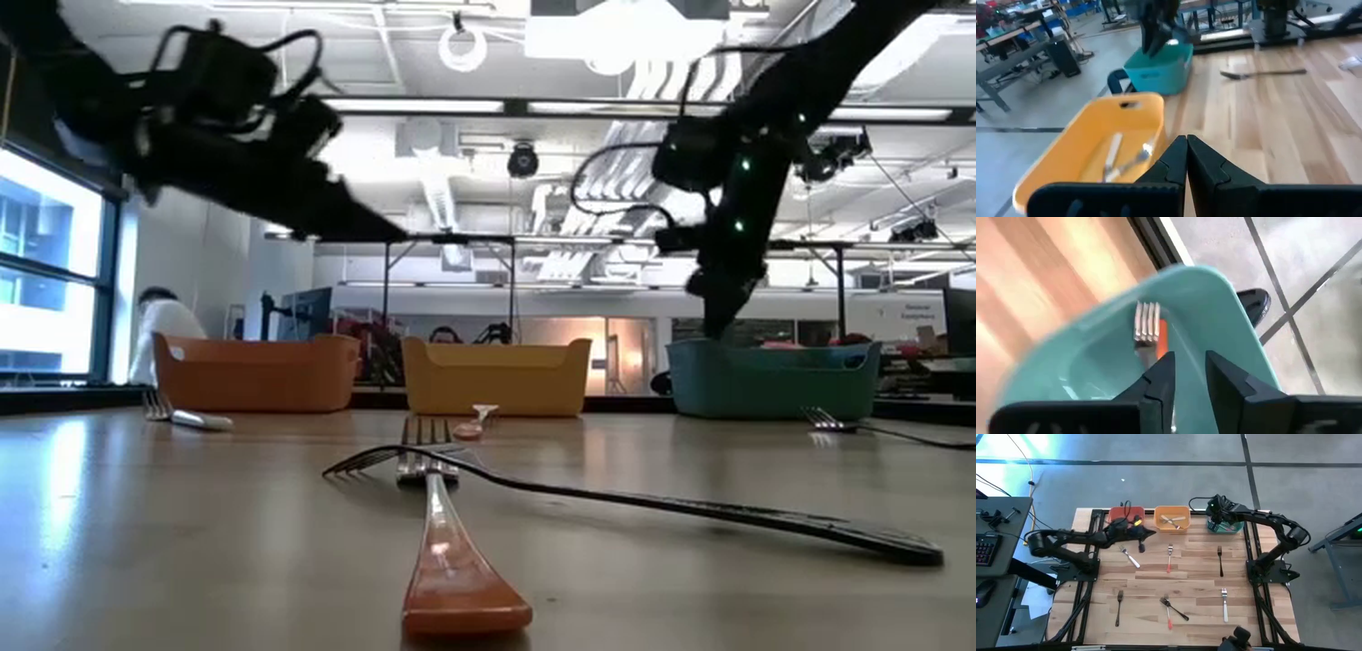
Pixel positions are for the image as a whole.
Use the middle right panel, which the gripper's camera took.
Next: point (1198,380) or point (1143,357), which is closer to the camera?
point (1143,357)
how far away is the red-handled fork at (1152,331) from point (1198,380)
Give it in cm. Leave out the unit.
8.3
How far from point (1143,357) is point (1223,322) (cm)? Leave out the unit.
7.7
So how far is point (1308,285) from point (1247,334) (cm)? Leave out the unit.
214.1
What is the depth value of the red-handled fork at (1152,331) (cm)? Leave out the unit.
16.6
